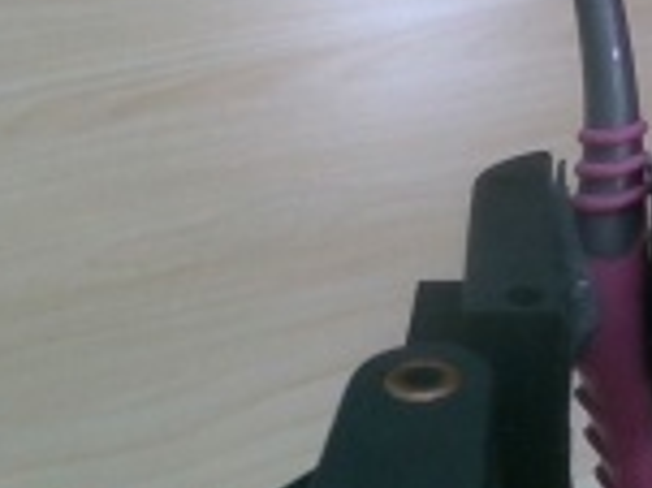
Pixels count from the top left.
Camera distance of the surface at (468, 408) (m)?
0.068

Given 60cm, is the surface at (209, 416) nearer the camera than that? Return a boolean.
true

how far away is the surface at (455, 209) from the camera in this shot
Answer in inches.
12.3

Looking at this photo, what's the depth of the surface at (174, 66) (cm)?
35.2

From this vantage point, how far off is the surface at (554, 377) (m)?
0.076

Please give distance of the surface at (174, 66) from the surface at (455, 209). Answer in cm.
11.7

